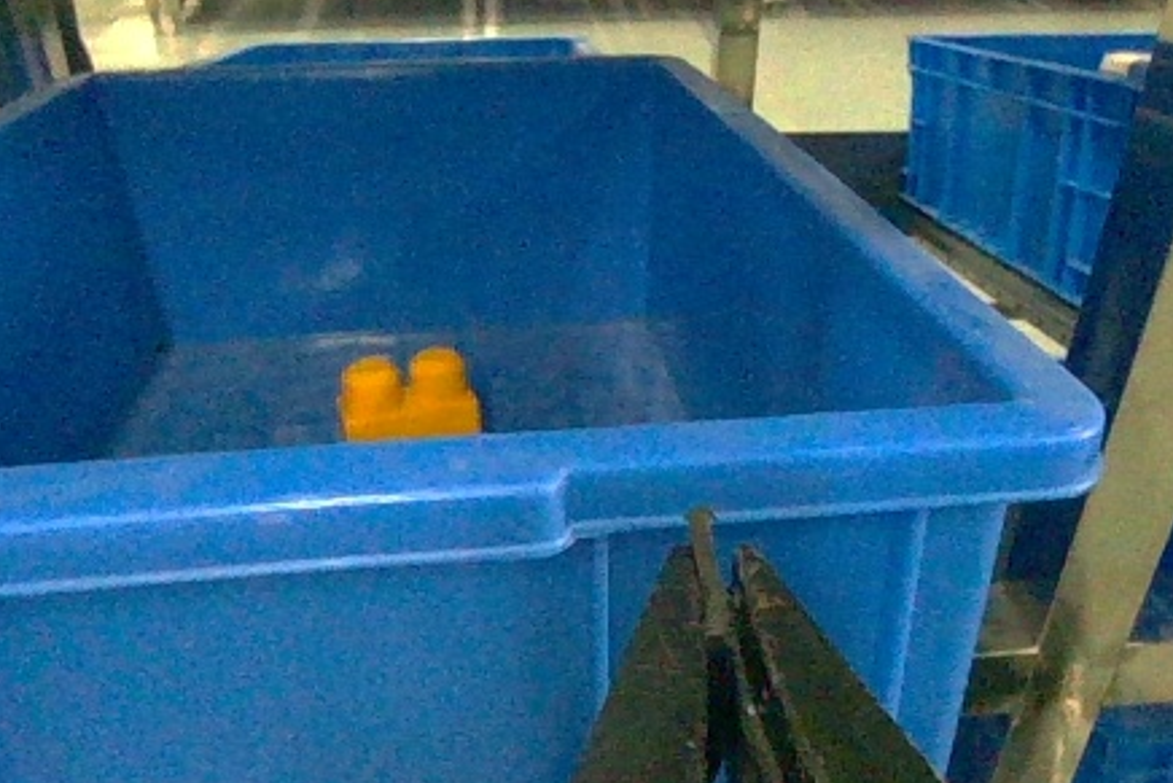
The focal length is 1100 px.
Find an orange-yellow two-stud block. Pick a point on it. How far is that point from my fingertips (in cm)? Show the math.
Where the fingertips would meet: pixel (713, 591), depth: about 10.0 cm
Orange-yellow two-stud block: pixel (434, 404), depth: about 50.8 cm
Ahead = object depth - fingertip depth = 50.8 - 10.0 = 40.8 cm
Right of the fingertips: about -9.4 cm
Down from the fingertips: about 0.6 cm
Straight-line distance = sqrt(ahead^2 + right^2 + down^2) = sqrt(40.8^2 + (-9.4)^2 + 0.6^2) = 41.9 cm
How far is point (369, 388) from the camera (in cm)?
51.6
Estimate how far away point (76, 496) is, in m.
0.196
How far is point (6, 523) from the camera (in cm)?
19.1
